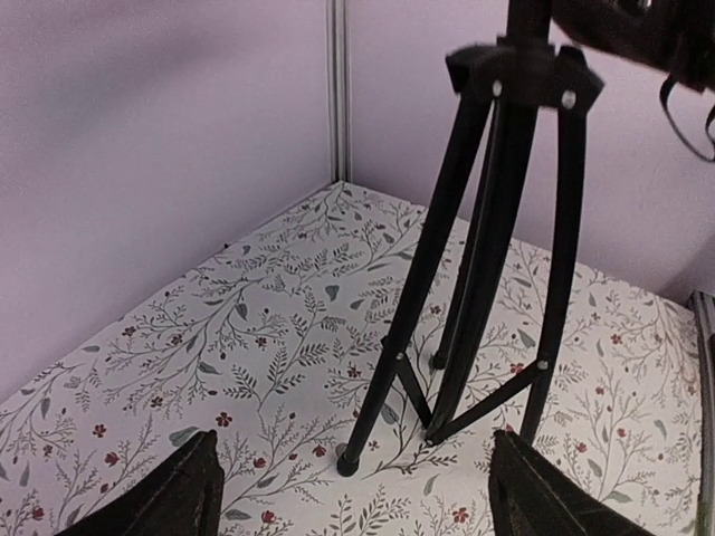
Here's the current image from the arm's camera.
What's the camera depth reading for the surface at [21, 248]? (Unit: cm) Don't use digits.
Thirty-one centimetres.
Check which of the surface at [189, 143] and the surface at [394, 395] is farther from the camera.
The surface at [189, 143].
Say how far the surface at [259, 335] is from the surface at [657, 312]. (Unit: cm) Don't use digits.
Fifty-six centimetres.
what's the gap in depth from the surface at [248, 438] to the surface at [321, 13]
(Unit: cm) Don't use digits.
Twenty-five centimetres.
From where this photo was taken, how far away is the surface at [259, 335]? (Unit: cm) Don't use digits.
Forty-three centimetres.
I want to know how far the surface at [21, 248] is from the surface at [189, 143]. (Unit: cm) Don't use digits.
Twenty-six centimetres.
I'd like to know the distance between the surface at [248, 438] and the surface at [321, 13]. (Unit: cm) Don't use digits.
Sixty-six centimetres.
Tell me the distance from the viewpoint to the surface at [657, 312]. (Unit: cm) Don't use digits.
Forty-four centimetres.
